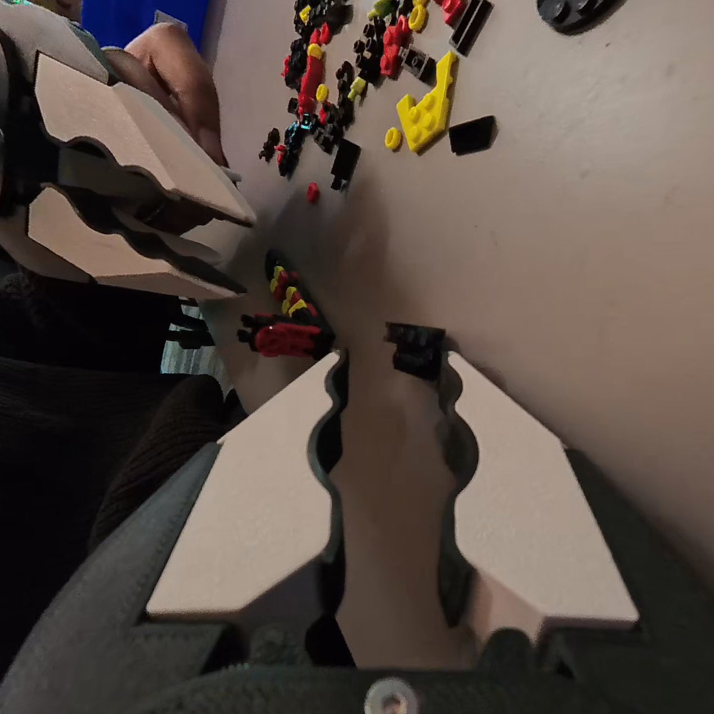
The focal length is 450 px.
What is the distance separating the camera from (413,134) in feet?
0.584

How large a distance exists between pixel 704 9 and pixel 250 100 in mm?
333

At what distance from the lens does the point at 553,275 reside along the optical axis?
12.3 cm

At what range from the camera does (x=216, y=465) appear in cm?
8.9

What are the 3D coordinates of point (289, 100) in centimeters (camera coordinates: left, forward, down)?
(4.0, 30.2, -15.7)

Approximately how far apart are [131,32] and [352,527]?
53.9 centimetres

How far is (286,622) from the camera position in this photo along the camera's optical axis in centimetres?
6.7

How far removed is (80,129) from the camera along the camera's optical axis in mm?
179

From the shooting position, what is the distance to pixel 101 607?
2.53 inches

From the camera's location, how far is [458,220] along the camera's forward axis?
15.8cm

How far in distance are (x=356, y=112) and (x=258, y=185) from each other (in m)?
0.133

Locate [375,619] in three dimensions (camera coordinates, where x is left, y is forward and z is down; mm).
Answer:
(-8, 177, 108)

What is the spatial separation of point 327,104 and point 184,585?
9.39 inches

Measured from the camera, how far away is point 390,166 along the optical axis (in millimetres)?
197

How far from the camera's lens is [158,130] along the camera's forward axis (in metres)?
0.166

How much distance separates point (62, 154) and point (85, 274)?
5.7 cm

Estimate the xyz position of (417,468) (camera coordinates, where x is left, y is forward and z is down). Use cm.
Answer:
(-2.3, 16.5, 4.3)

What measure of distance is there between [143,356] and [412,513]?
12.89 inches
